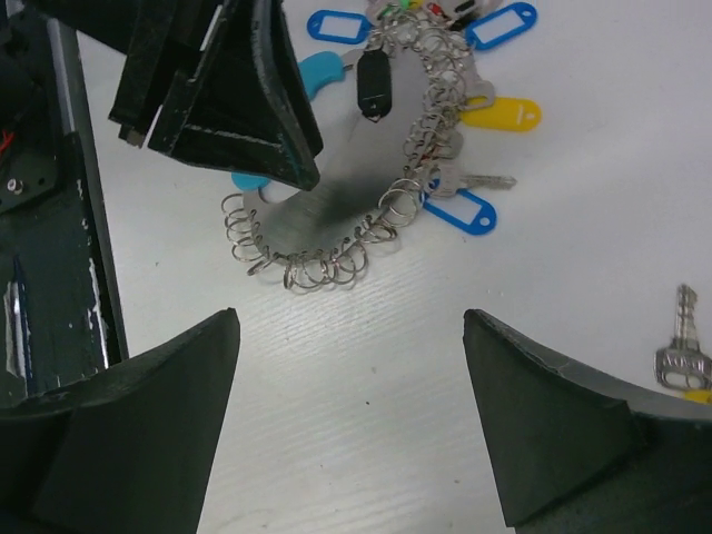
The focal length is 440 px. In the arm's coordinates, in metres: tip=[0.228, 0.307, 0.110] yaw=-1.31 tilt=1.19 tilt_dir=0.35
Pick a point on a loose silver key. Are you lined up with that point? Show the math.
Loose silver key: at (679, 354)
Going straight down, the gripper lands at: (391, 348)
Gap right in the picture ~ 0.142 m
Gap up in the picture ~ -0.007 m
Picture right, in the arm's axes = (cos(yaw), sin(yaw)) = (cos(-1.31), sin(-1.31)) = (0.258, -0.966)
Picture up, in the arm's axes = (-sin(yaw), cos(yaw)) = (0.966, 0.258)
Move = gap right * picture right + gap up * picture up = 0.142 * (0.258, -0.966) + (-0.007) * (0.966, 0.258) = (0.030, -0.139) m
Target = tip + move = (0.228, 0.307) + (0.030, -0.139) = (0.258, 0.168) m
Distance to move = sqrt(0.030**2 + (-0.139)**2) = 0.142 m
Lined up (within 0.02 m)? 0.142 >= 0.02, so no
